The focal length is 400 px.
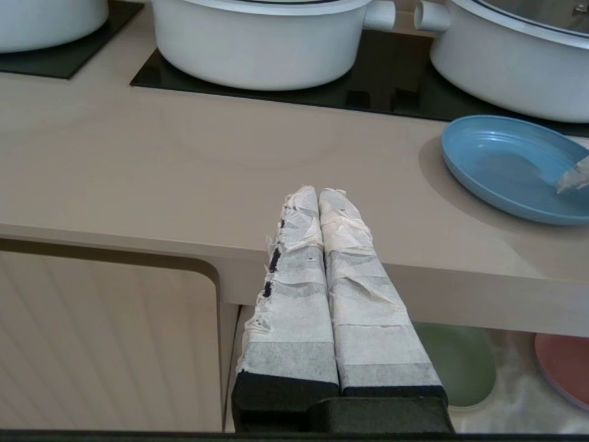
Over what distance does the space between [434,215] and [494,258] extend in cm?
6.9

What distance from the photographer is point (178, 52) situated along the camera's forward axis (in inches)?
21.01

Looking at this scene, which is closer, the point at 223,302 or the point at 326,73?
the point at 223,302

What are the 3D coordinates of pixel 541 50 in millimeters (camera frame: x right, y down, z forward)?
(315, -218, 517)

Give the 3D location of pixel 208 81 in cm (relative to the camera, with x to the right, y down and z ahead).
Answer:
(-11.6, -18.8, 53.8)

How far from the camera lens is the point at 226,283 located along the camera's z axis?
374 mm

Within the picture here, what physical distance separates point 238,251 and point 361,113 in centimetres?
29.4

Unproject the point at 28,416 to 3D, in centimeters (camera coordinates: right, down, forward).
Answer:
(-42.7, 31.4, 62.1)

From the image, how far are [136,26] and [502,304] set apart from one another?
67.8 cm

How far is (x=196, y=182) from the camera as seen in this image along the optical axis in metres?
0.394

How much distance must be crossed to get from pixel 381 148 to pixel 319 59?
0.153 metres

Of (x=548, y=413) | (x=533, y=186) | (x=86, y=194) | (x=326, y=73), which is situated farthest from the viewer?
(x=548, y=413)

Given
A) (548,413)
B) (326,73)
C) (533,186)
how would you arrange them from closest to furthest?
(533,186) < (326,73) < (548,413)

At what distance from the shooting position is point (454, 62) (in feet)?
2.015

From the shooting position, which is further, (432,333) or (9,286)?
(432,333)

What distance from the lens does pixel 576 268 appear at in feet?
1.218

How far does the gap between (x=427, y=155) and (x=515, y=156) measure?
118 millimetres

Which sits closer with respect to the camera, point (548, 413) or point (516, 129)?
point (516, 129)

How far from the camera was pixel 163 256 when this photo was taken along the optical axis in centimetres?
34.9

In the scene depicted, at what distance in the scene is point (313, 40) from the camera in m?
0.505

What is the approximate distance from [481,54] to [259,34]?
31.9 centimetres

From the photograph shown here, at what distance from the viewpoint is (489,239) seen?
38.6 cm

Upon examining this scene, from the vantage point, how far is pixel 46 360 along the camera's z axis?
19.00 inches
